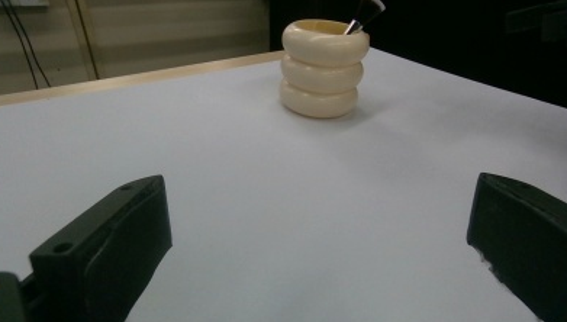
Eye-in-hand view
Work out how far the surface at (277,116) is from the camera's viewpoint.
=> It's roughly 387 mm from the lens.
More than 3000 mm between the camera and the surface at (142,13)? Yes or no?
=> No
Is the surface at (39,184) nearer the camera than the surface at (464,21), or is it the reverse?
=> That's the surface at (39,184).
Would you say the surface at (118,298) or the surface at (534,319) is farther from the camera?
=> Farther: the surface at (534,319)
